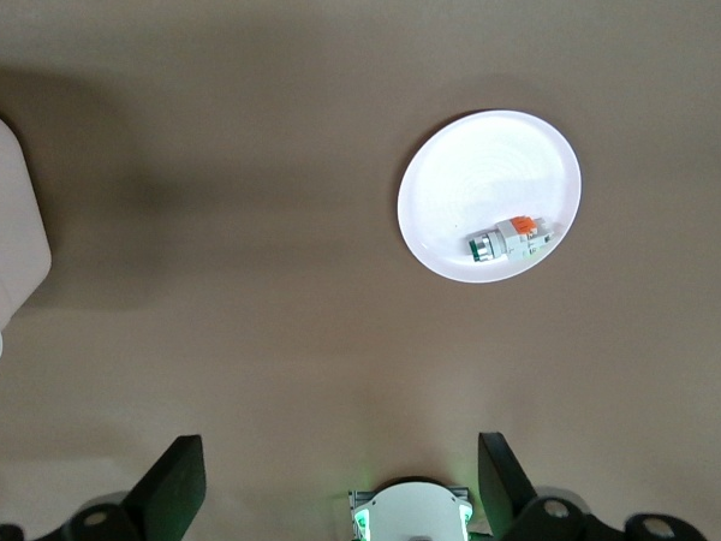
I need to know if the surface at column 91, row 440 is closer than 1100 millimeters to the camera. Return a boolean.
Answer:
True
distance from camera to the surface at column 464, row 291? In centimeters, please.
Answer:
54.1
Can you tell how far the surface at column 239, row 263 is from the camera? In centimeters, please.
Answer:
51.9
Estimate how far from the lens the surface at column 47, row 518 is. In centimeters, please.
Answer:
74.9
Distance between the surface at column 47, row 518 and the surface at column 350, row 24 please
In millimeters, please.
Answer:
858
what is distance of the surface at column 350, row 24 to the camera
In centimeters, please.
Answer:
40.1
